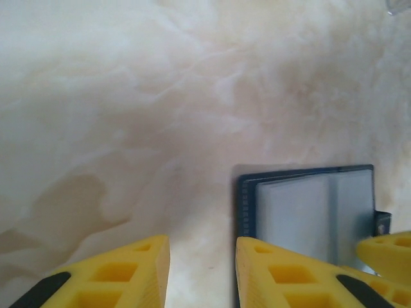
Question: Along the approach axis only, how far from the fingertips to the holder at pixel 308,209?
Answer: 2.3 in from the fingertips.

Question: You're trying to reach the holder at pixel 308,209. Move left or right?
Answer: right

